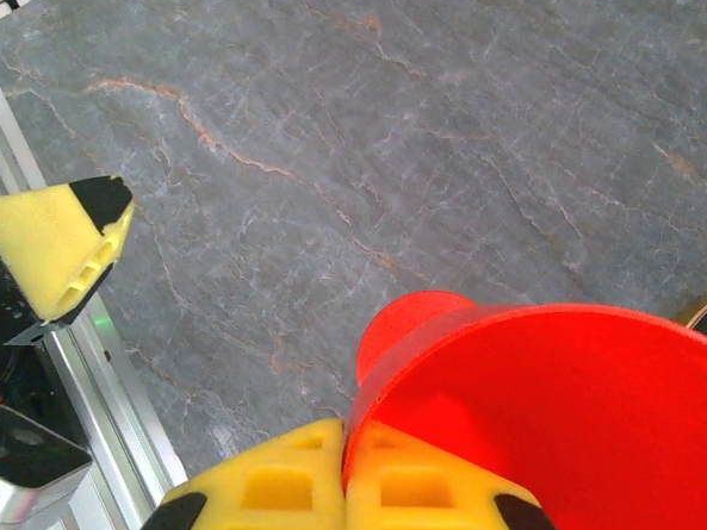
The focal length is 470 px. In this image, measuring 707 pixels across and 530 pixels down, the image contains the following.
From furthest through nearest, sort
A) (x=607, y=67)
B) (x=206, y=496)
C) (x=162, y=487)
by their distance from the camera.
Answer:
(x=607, y=67)
(x=162, y=487)
(x=206, y=496)

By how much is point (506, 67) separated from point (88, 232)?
0.292m

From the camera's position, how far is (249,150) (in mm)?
338

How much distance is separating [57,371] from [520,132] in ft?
1.195

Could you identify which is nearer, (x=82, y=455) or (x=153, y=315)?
(x=82, y=455)

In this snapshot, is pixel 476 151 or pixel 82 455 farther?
pixel 476 151

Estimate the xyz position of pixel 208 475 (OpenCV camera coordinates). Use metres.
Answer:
(-0.022, 0.031, 0.068)

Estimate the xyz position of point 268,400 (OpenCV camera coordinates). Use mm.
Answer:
(-56, 90, 308)

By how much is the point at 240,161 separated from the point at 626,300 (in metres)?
0.280

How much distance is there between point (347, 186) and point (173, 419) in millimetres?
198

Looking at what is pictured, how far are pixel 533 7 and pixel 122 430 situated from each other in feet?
1.377

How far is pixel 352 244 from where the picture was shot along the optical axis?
12.63 inches

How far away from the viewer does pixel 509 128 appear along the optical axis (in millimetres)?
327

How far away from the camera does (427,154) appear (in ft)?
1.075

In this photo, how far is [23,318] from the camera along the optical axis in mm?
183

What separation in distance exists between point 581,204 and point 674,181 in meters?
0.064

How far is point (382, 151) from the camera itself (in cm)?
33.0

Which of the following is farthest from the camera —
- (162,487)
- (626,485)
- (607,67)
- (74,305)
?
(607,67)

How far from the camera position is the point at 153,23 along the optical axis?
36.1 cm

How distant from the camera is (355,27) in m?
0.348

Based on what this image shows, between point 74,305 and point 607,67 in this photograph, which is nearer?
point 74,305

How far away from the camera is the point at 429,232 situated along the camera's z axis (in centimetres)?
31.8

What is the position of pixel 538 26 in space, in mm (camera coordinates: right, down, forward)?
(134, -173, 338)
